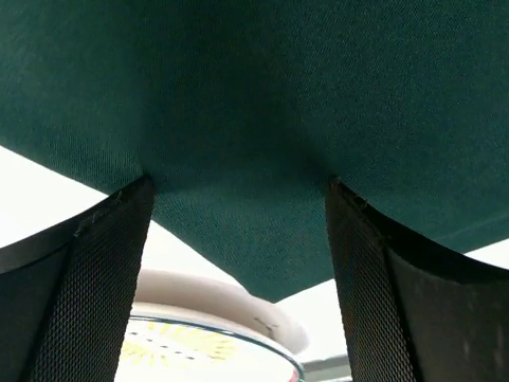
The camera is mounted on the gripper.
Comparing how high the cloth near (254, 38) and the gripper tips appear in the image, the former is higher.
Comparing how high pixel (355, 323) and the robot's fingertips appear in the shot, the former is lower.
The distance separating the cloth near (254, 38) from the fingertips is 0.059 metres.
